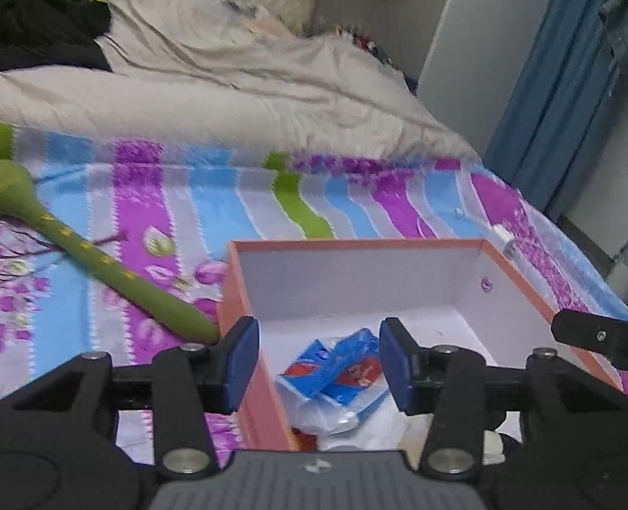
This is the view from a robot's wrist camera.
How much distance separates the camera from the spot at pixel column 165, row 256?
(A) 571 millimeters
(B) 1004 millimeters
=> (A)
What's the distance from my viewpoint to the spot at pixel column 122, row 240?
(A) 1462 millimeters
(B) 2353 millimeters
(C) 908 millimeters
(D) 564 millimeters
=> (D)
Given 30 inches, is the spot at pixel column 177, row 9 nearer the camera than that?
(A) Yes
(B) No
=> (B)
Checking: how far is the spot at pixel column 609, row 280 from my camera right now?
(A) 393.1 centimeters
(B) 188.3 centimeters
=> (B)
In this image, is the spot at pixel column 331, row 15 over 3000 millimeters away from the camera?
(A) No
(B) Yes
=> (A)
